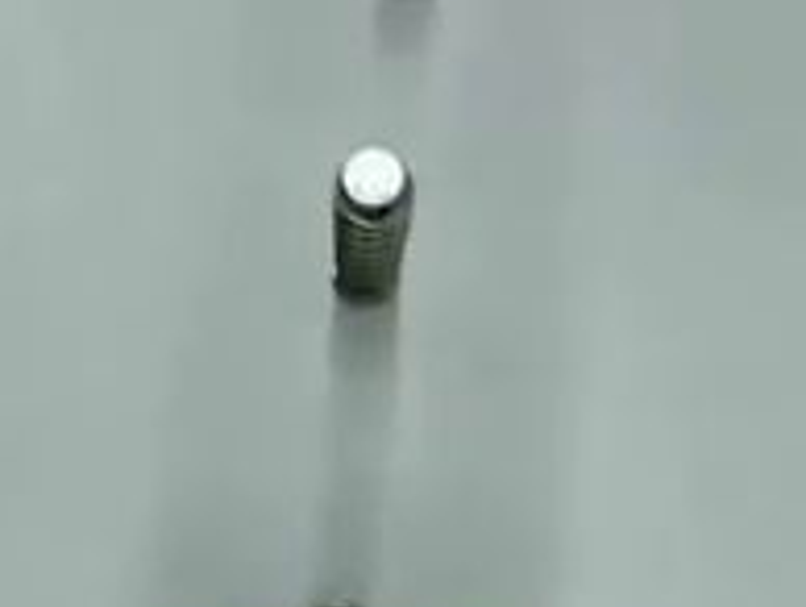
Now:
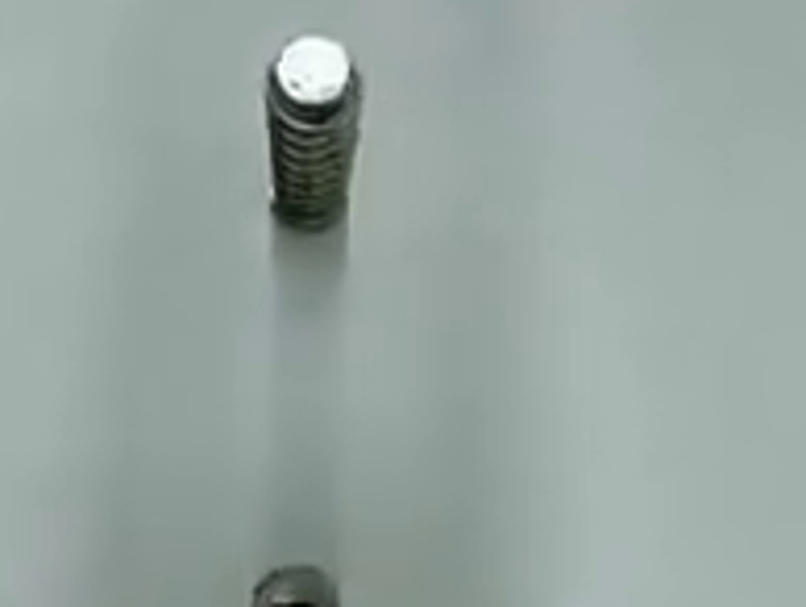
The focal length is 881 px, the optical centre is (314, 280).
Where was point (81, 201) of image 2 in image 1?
[161, 269]
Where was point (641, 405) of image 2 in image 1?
[656, 469]
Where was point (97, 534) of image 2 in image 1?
[164, 564]
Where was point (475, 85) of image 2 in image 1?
[518, 176]
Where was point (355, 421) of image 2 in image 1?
[398, 475]
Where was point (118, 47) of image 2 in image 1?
[198, 131]
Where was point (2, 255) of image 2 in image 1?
[89, 314]
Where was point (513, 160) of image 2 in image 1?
[549, 245]
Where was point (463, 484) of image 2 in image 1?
[492, 534]
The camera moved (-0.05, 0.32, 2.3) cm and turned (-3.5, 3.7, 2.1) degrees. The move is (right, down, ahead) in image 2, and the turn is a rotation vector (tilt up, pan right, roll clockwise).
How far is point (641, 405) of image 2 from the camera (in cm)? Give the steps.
Match in image 1: (656, 469)
Lens distortion: too large to triangulate
Depth ≈ 17.6 cm
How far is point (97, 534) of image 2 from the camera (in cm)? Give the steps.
Match in image 1: (164, 564)
Lens distortion: too large to triangulate
Depth ≈ 16.7 cm
